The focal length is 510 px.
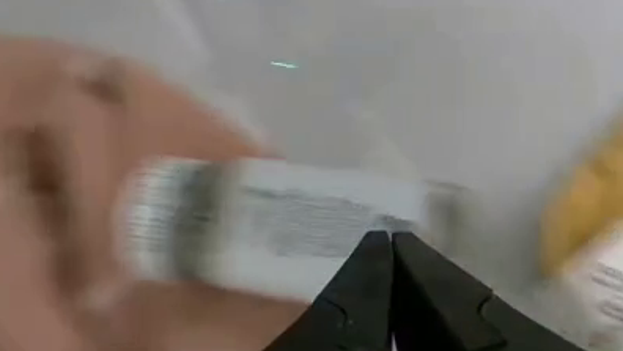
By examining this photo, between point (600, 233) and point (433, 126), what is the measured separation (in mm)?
71

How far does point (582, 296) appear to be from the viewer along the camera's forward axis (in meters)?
0.162

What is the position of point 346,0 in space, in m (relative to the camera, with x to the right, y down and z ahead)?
(0.016, -0.077, 0.222)

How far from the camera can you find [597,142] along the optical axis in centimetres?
18.0

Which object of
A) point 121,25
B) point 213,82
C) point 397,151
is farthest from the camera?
point 121,25

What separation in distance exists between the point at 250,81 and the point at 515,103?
11.2 cm

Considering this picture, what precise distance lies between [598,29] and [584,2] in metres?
0.013

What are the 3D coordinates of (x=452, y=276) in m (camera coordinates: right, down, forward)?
(0.023, 0.016, 0.081)

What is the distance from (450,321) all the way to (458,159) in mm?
137

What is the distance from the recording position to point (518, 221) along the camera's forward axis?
184mm

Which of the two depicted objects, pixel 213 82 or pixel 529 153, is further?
pixel 213 82

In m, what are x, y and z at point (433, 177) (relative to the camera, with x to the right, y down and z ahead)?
(0.048, 0.001, 0.196)

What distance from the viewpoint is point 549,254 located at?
0.171m

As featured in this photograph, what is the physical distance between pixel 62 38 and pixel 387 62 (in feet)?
0.551

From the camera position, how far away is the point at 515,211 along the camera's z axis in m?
0.185

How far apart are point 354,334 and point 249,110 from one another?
6.75 inches

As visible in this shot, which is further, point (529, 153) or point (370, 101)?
point (370, 101)

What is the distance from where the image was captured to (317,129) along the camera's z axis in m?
0.214

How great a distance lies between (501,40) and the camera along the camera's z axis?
19.8 centimetres

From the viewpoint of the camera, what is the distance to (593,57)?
18.6 cm

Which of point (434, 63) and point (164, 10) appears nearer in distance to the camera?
point (434, 63)

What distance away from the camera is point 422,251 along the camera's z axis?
0.093 m

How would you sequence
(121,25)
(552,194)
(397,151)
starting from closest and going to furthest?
(552,194)
(397,151)
(121,25)
